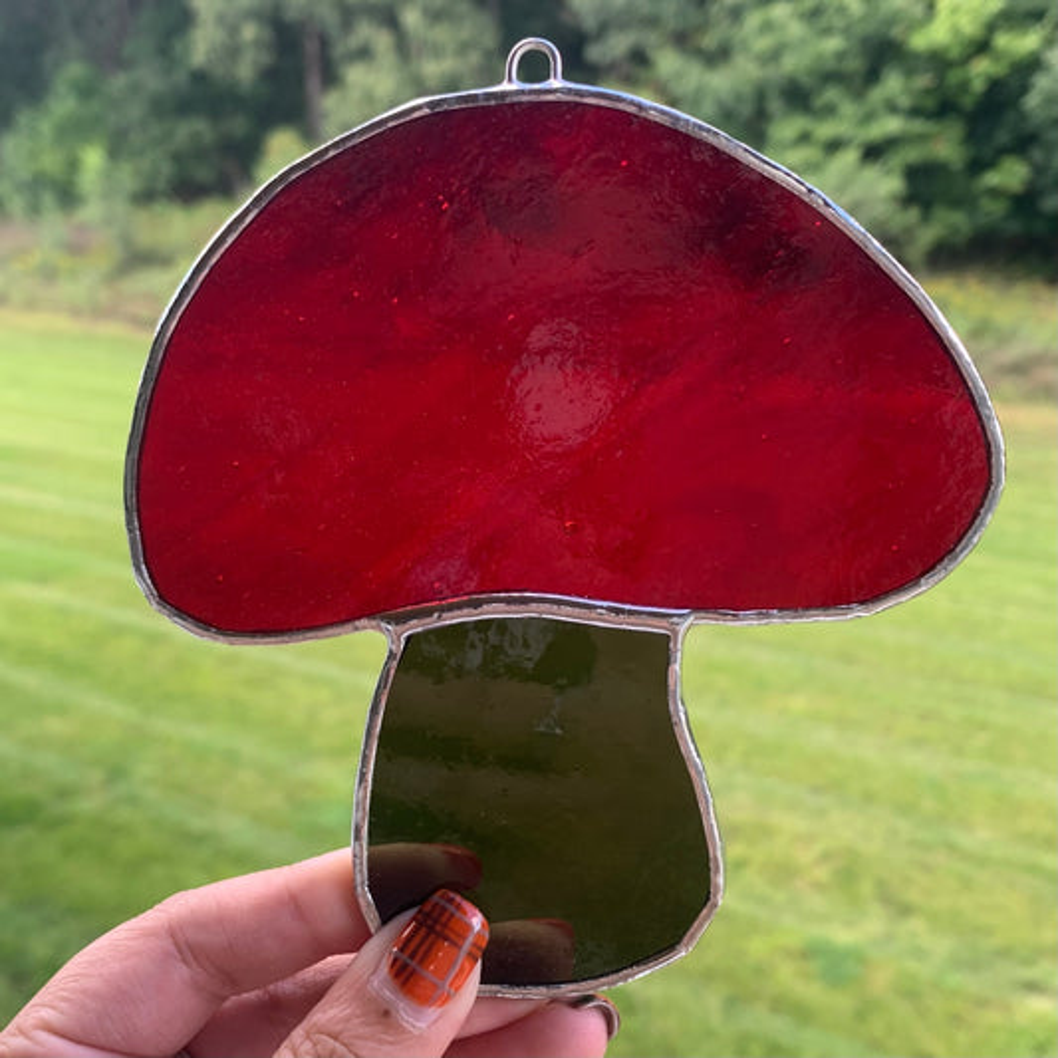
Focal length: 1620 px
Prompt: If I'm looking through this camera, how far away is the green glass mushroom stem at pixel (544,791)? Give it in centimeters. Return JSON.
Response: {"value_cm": 23.9}

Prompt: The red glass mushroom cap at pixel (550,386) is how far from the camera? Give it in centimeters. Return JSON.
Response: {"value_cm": 22.5}

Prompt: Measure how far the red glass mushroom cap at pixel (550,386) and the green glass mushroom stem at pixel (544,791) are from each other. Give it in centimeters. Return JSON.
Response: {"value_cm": 6.0}

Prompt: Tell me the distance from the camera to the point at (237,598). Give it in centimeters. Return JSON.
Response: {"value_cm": 23.3}

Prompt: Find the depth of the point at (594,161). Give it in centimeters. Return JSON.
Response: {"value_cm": 21.3}

